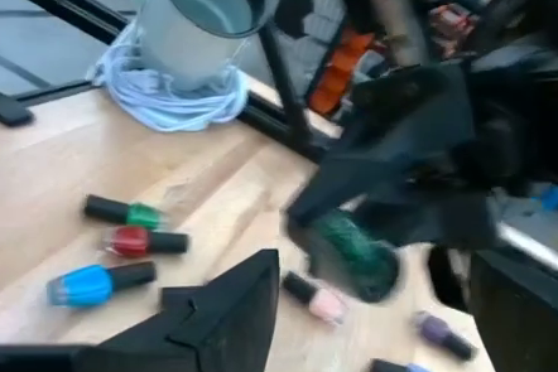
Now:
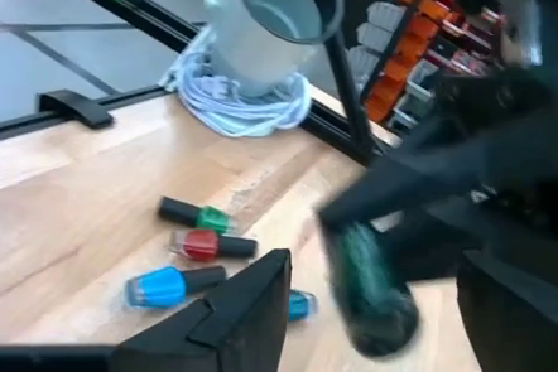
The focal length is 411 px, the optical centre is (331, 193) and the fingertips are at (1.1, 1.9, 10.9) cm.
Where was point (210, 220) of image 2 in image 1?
[140, 216]
